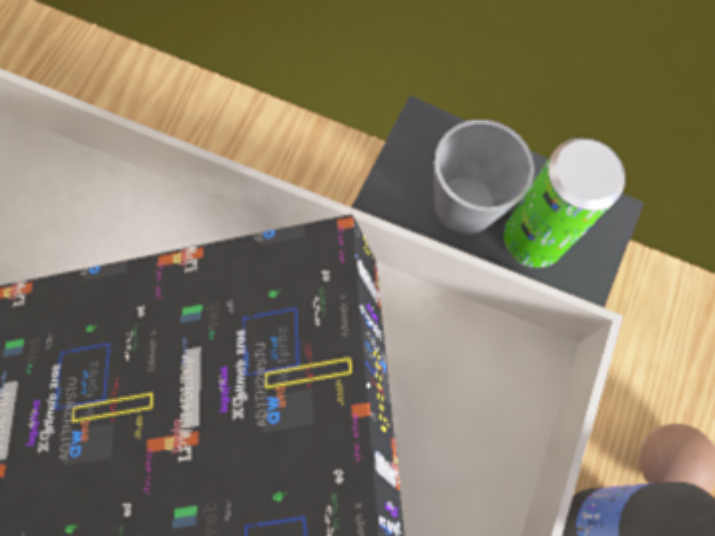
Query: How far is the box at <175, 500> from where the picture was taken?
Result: 38.2 cm
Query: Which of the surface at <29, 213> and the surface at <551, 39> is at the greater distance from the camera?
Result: the surface at <551, 39>
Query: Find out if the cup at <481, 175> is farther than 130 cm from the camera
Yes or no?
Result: no
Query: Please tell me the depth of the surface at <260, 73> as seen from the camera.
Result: 165.5 cm
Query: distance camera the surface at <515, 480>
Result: 54.8 cm
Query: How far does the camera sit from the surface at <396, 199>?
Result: 61.7 cm
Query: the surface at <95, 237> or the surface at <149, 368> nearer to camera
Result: the surface at <149, 368>
